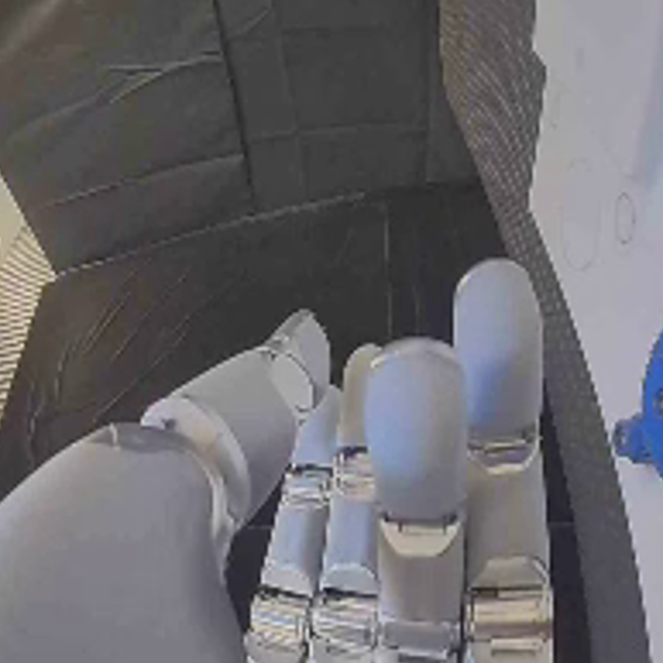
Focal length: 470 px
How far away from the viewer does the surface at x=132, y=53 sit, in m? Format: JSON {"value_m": 1.103}
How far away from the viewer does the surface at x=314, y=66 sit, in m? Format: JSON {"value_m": 1.172}
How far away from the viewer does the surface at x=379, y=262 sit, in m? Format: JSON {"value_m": 1.141}
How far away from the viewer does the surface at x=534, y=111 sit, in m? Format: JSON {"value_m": 0.396}
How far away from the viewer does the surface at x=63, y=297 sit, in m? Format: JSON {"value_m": 1.277}
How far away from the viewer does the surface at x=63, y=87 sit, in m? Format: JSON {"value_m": 1.115}
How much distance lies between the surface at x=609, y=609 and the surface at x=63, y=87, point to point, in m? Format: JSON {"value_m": 1.407}
